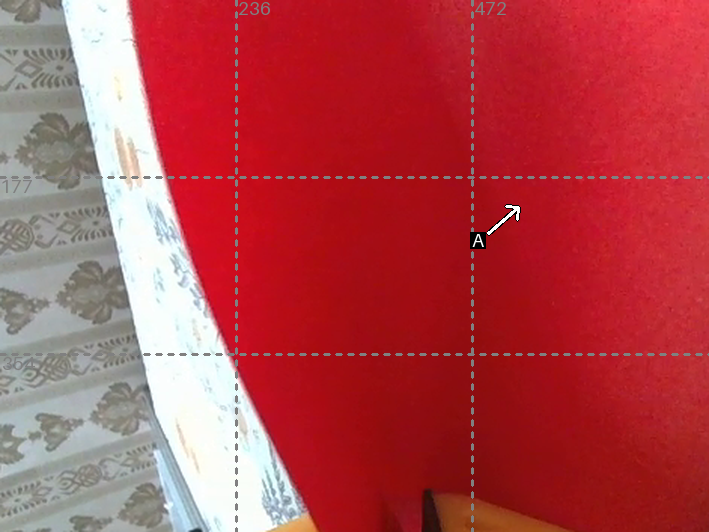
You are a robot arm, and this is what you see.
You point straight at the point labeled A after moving 0.01m to the right and 0.05m up.
